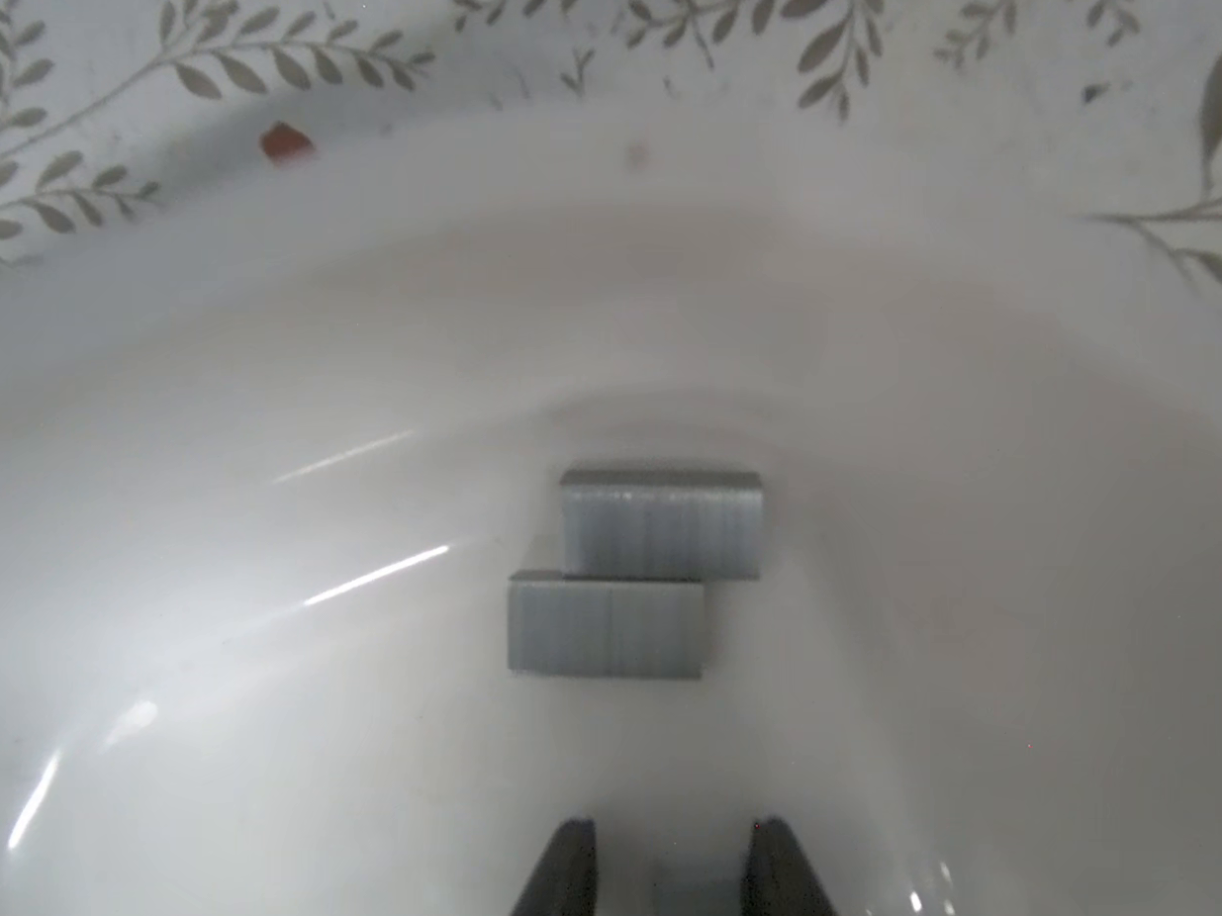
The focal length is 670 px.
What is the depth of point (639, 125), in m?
0.10
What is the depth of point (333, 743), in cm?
9.7
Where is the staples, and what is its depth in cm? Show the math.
Location: (657, 527)
Endpoints: (559, 522), (765, 527)
Apparent size = sqrt((765 - 559)^2 + (527 - 522)^2) = 206 px
True size ≈ 2.8 cm
Depth = focal length * true size / apparent size = 670 * 2.8 / 206 = 9.1 cm
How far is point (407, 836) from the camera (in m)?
0.10
